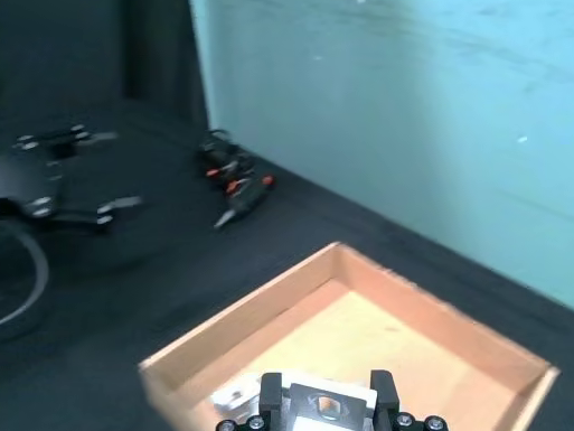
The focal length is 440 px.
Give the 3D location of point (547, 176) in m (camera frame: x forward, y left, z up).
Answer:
(0.638, -0.382, 0.057)

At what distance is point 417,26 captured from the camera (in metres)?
0.697

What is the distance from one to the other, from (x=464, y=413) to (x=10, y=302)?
37.8cm

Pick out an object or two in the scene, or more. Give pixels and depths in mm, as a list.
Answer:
- angle iron [322,424]: 152 mm

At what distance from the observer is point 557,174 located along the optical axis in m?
0.627

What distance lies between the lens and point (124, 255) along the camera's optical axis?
43.9 centimetres

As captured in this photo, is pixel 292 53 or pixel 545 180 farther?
pixel 292 53

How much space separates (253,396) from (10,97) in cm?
70.7

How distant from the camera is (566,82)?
58.0 centimetres

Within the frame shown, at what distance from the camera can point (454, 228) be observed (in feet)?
2.573

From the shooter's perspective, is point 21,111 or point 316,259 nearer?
point 316,259

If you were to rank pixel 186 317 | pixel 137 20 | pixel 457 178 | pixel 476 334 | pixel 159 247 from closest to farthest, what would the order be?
1. pixel 476 334
2. pixel 186 317
3. pixel 159 247
4. pixel 457 178
5. pixel 137 20

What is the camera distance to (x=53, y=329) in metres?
0.354

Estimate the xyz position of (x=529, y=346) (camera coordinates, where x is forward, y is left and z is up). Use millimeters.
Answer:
(370, -210, -113)

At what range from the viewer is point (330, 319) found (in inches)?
15.10

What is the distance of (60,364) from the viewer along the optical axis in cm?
32.7

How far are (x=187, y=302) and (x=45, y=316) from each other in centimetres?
11.6

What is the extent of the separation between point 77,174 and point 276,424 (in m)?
0.524
